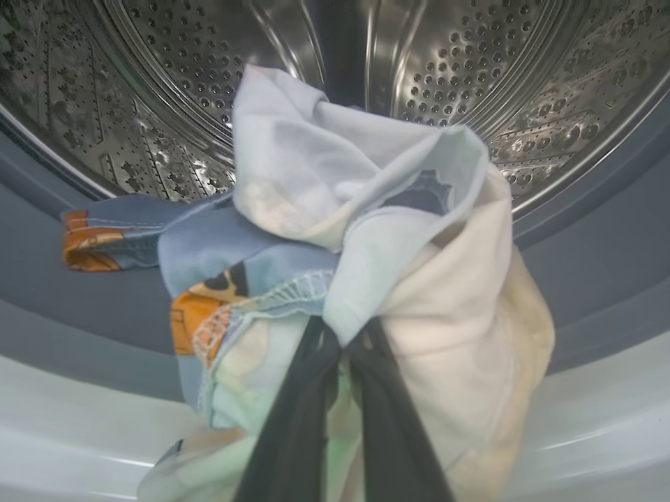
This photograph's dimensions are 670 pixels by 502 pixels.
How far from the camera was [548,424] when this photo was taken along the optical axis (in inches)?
5.70

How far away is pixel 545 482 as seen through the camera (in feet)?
0.502

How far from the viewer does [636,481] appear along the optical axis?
14.0 centimetres

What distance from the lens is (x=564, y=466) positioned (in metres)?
0.150

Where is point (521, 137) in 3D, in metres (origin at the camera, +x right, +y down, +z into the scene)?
(0.192, -0.118, 0.338)

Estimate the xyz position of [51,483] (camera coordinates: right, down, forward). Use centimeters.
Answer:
(-11.9, 9.8, 14.4)

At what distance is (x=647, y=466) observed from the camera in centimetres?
13.8

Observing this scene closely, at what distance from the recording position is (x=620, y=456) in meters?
0.141

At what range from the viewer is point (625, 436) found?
14.0 cm

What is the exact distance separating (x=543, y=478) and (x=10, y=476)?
231 millimetres

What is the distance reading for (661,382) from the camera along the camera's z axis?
0.405 feet

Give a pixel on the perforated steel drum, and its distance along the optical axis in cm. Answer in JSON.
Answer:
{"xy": [500, 70], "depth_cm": 36.7}

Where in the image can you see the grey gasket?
(640, 230)

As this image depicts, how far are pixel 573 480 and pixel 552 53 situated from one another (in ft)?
1.241
